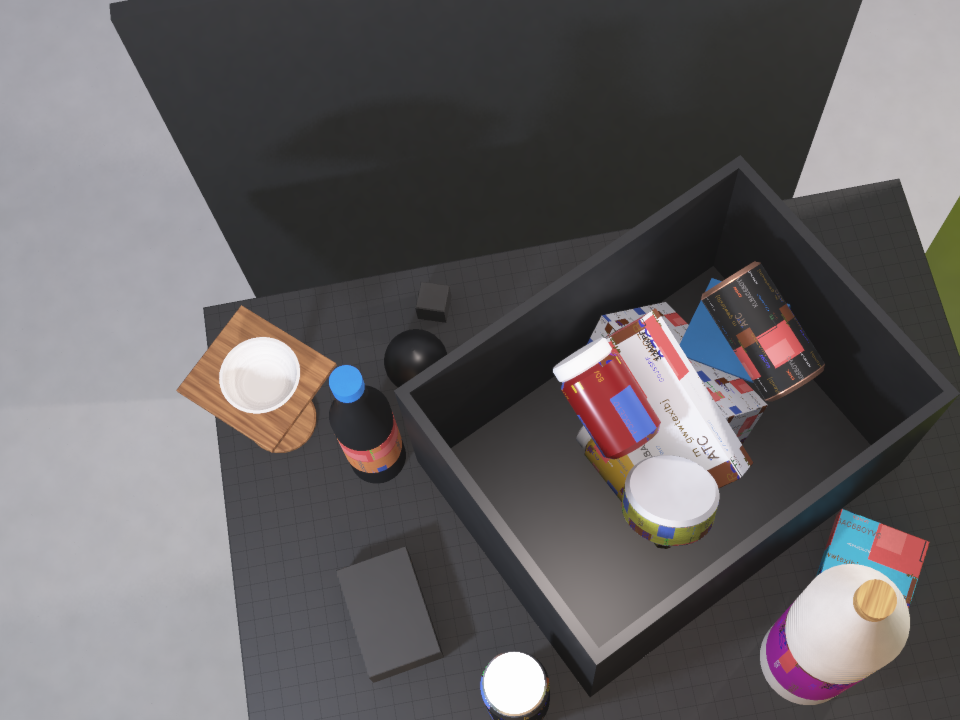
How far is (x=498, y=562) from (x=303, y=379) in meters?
0.261

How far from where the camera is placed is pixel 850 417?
1.369 meters

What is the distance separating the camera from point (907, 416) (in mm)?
1250

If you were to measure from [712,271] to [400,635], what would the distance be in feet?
1.709

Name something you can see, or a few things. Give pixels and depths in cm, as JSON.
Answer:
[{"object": "jar", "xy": [607, 399], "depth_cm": 117.4}, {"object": "ball", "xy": [411, 355], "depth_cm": 136.1}]

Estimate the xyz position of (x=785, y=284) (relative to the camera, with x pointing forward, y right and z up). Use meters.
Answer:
(1.313, 0.305, 0.075)

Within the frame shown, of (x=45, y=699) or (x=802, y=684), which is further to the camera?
(x=45, y=699)

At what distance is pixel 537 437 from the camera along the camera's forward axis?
1389 millimetres

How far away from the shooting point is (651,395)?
3.992 feet

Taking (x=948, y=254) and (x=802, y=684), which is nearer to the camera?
(x=802, y=684)

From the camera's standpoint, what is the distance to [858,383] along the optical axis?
4.272ft

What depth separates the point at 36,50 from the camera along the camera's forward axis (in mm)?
2632

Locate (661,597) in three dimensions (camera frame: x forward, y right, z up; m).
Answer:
(1.321, 0.182, -0.238)

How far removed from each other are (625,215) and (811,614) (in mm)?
954

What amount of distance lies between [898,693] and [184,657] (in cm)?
128.1

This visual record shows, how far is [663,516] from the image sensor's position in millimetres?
1155

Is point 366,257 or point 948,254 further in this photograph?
point 366,257

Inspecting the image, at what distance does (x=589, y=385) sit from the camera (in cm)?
117.4
